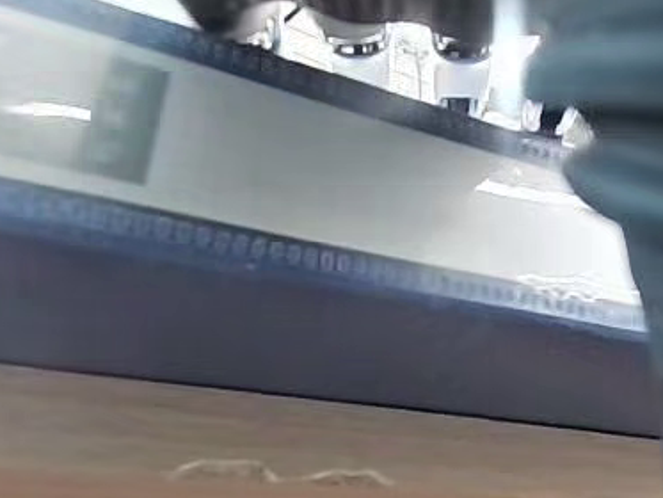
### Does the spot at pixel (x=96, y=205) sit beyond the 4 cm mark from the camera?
yes

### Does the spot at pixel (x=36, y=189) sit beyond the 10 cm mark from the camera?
no

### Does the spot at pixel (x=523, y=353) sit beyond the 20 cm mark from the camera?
no

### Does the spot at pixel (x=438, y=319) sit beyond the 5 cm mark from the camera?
yes

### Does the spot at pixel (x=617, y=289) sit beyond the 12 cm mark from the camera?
no

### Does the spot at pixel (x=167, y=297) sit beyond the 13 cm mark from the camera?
no

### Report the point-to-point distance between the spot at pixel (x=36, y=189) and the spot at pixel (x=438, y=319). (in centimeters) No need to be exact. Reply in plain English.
The actual distance between the spot at pixel (x=36, y=189) and the spot at pixel (x=438, y=319) is close to 6 cm.

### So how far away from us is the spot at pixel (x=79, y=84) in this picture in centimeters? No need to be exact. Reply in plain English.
In camera coordinates, the spot at pixel (x=79, y=84) has a depth of 9 cm.

